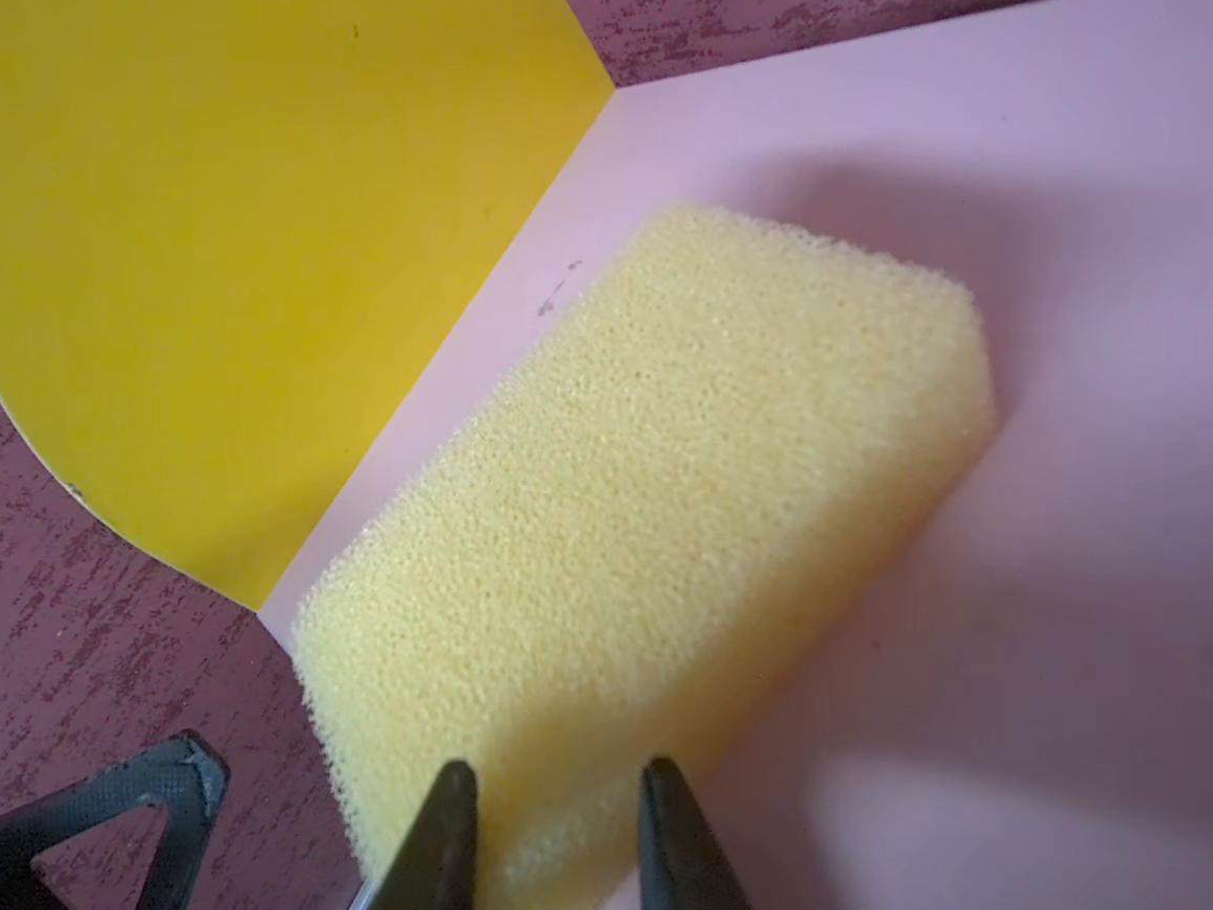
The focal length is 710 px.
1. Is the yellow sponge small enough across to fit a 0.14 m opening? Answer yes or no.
yes
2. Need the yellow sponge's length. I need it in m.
About 0.109 m.
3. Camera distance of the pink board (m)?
0.101 m from the camera.
